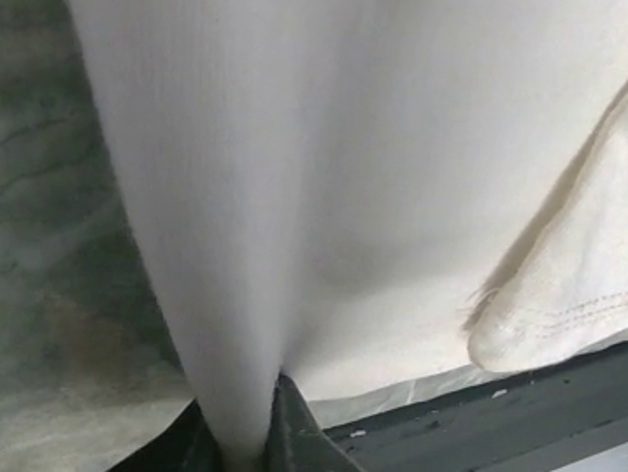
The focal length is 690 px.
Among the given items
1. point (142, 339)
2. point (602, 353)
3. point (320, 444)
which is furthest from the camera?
point (602, 353)

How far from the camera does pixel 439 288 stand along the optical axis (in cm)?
14.2

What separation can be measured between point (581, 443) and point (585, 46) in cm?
25.0

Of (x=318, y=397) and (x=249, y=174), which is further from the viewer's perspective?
(x=318, y=397)

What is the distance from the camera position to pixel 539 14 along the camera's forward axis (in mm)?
97

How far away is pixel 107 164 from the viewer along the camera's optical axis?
89mm

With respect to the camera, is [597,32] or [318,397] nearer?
[597,32]

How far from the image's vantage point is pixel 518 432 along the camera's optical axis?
26.0 cm

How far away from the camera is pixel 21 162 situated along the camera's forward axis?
0.272ft

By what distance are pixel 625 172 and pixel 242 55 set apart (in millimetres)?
82

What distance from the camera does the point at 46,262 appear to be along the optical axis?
97mm

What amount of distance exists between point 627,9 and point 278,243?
6.0 cm

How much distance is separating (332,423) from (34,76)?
0.451 ft

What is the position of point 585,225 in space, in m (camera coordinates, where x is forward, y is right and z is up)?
(0.135, 0.052, 0.002)

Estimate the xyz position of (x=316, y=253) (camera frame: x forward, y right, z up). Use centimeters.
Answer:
(11.6, 0.0, -0.3)

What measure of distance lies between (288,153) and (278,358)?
50 millimetres

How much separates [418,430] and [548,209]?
10.7 centimetres

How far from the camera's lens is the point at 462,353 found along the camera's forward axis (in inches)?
6.71

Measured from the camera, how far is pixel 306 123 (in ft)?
0.305

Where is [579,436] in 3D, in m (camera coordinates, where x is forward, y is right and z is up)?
(0.299, 0.116, -0.088)

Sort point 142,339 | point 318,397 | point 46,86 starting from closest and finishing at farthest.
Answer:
point 46,86
point 142,339
point 318,397

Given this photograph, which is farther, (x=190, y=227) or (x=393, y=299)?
(x=393, y=299)

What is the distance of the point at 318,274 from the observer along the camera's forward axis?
0.396 ft
